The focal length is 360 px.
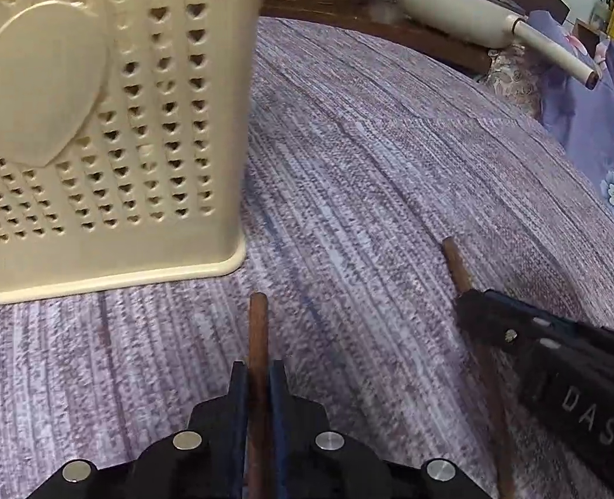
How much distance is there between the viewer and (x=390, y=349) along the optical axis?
142mm

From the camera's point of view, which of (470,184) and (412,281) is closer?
(412,281)

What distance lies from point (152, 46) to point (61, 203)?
63mm

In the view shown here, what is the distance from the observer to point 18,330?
4.57 inches

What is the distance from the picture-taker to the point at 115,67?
73 mm

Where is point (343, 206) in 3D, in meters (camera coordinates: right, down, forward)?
(0.020, -0.023, 0.193)

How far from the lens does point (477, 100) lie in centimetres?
35.4

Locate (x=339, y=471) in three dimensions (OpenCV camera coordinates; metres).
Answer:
(0.008, 0.047, 0.066)

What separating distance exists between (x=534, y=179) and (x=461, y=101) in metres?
0.127

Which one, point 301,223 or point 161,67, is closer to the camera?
point 161,67

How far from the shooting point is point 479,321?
13.7 centimetres

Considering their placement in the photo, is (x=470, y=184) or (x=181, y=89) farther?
(x=470, y=184)

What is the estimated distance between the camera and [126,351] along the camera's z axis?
0.122 metres

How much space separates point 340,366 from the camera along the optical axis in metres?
0.134

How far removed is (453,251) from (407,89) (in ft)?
0.722

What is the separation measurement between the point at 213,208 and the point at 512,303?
0.405ft

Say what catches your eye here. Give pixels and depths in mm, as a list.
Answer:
- dark wooden chopstick (258,334): 132 mm
- cream utensil holder (53,124): 76 mm

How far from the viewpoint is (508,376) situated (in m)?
0.141
